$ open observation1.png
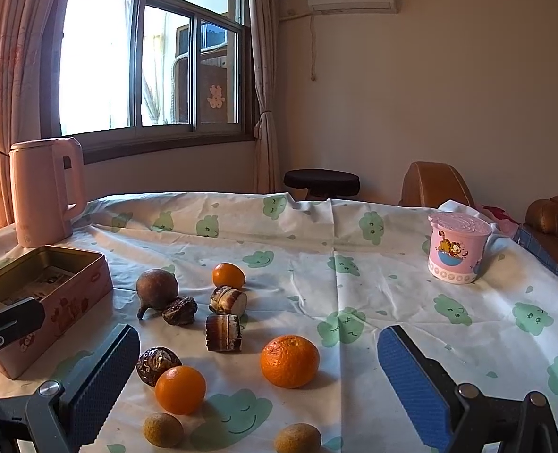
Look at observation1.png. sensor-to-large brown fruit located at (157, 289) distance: 275 millimetres
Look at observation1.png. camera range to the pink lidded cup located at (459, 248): 345 millimetres
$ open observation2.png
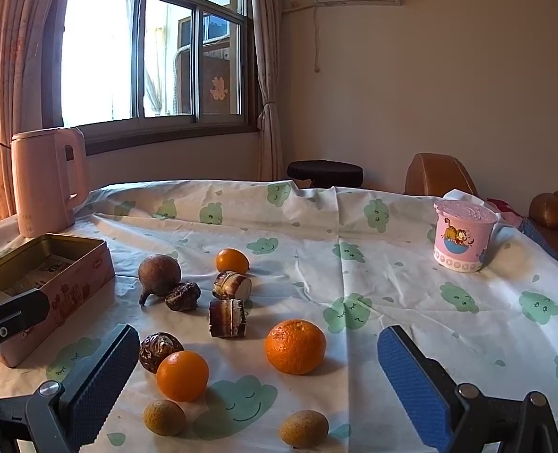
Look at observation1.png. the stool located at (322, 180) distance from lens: 2105 millimetres
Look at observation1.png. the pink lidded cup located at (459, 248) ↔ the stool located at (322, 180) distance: 1799 millimetres
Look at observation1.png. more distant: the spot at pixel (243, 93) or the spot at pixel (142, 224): the spot at pixel (243, 93)
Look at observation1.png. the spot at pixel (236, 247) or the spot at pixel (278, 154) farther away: the spot at pixel (278, 154)
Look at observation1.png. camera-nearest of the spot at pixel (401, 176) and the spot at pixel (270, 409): the spot at pixel (270, 409)
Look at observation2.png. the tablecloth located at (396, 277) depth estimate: 342 millimetres
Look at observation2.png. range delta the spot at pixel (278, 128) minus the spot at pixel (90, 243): 2110 millimetres
